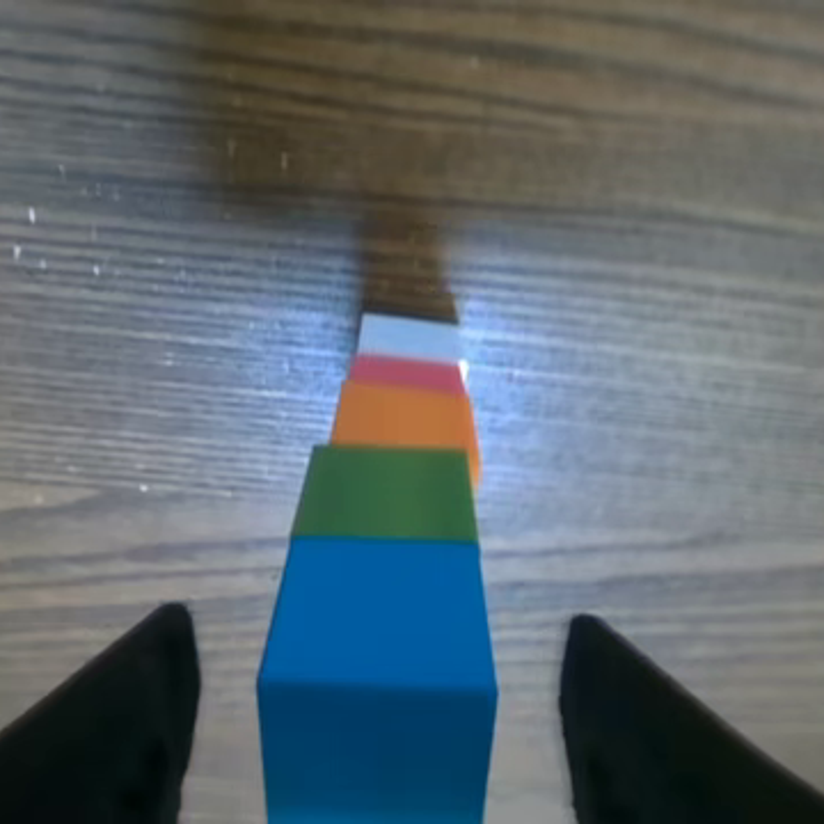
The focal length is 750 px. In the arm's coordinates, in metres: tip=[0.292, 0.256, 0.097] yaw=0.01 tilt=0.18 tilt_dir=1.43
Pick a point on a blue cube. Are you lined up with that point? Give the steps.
Blue cube: pixel (374, 687)
Where the gripper would land: (381, 642)
Offset right in the picture ≈ 0.000 m
Offset up in the picture ≈ 0.006 m (measured parallel to the ground, though from here the point appears below the landing spot)
Picture right, in the arm's axes = (cos(yaw), sin(yaw)) = (cos(0.01), sin(0.01)) = (1.000, 0.010)
Picture up, in the arm's axes = (-sin(yaw), cos(yaw)) = (-0.010, 1.000)
Move = offset right × picture right + offset up × picture up = 0.000 × (1.000, 0.010) + 0.006 × (-0.010, 1.000) = (0.000, 0.006) m
Target = tip + move = (0.292, 0.256) + (0.000, 0.006) = (0.292, 0.262) m
Distance to move = √(0.000² + 0.006²) = 0.006 m
Lined up (within 0.02 m)? 0.006 < 0.02, so yes
